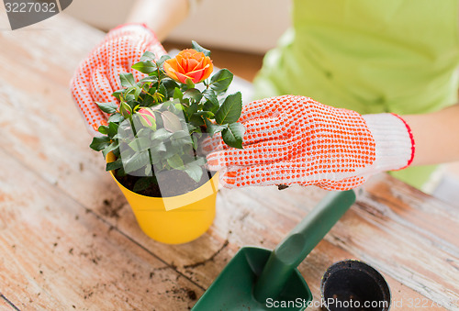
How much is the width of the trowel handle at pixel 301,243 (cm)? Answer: 2.9 cm
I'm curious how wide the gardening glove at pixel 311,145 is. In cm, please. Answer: 8.9 cm
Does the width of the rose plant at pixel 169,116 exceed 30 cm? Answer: no
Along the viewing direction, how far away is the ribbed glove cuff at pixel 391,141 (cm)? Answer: 56.9 cm
